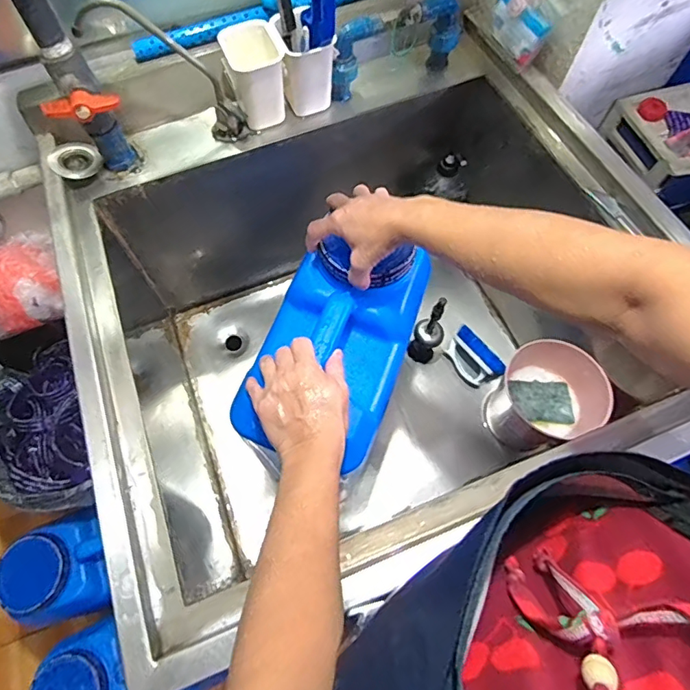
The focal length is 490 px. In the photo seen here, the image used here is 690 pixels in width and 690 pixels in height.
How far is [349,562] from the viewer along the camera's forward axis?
0.49 m

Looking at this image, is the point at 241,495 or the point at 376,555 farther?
the point at 241,495

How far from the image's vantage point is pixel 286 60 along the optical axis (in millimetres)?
607

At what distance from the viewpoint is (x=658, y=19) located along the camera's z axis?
66.9 centimetres

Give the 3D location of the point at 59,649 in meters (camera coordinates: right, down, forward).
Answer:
(-0.474, 0.496, 0.836)

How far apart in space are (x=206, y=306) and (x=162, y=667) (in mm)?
675

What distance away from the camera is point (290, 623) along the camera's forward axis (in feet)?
1.17

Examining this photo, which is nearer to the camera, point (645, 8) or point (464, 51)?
point (645, 8)

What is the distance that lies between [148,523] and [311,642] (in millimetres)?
218

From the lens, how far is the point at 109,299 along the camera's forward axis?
22.63 inches

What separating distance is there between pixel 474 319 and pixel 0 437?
0.91 metres

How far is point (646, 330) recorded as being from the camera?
0.34 meters

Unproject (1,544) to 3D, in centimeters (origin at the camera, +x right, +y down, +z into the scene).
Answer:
(-85.7, 49.0, 121.8)

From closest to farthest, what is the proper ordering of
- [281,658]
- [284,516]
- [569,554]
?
1. [569,554]
2. [281,658]
3. [284,516]

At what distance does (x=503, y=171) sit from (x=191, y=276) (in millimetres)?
616

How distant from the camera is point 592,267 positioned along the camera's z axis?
353 mm

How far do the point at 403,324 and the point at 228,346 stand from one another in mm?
455

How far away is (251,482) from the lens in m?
0.90

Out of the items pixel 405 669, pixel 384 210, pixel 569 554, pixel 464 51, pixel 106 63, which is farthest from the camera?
pixel 464 51

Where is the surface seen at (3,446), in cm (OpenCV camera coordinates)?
(-62.8, 18.4, 88.0)

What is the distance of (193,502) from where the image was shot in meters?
0.89

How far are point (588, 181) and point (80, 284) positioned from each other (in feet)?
2.15

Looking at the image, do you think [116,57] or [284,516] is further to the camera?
[116,57]
